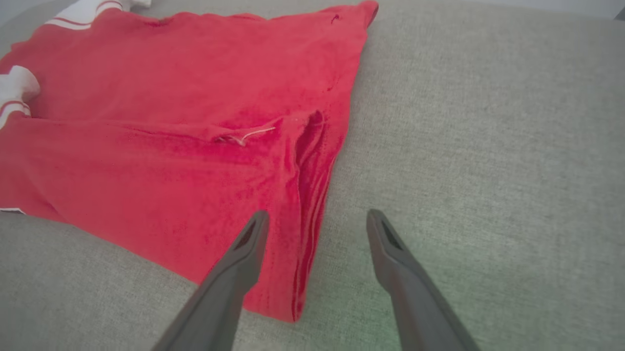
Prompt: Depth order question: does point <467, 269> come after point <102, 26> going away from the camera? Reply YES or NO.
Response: NO

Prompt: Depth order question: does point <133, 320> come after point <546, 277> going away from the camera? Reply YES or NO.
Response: YES

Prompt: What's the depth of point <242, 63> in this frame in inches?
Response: The distance between the lens and point <242, 63> is 7.5 inches.

